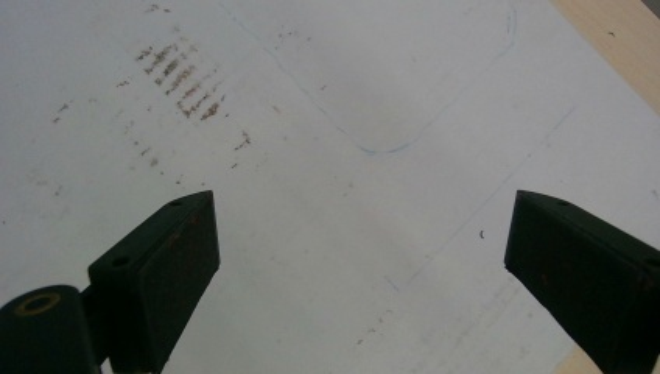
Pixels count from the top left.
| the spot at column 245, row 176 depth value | 24.7 centimeters. |
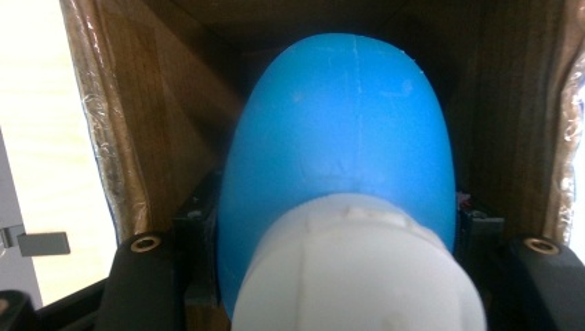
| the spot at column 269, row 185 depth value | 7.3 centimeters. |
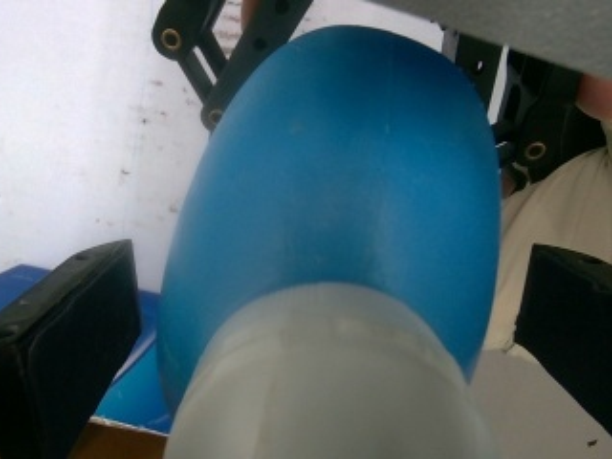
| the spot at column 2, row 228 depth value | 35.5 centimeters. |
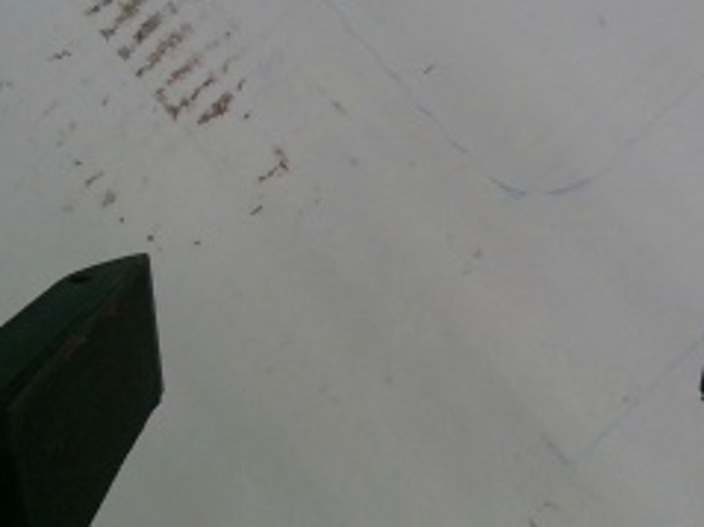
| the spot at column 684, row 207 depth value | 24.6 centimeters. |
